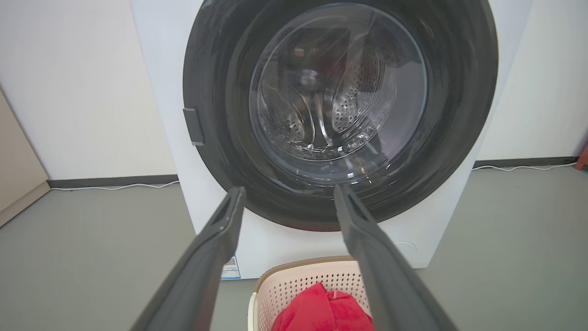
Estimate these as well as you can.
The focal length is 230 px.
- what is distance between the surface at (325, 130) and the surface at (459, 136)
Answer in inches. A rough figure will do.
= 10
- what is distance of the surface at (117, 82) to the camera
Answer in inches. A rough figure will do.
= 40
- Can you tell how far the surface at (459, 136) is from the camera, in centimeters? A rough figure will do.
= 40
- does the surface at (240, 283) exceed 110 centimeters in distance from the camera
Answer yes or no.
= No
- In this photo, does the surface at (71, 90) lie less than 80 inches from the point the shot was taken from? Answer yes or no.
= Yes
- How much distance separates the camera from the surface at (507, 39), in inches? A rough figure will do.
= 14
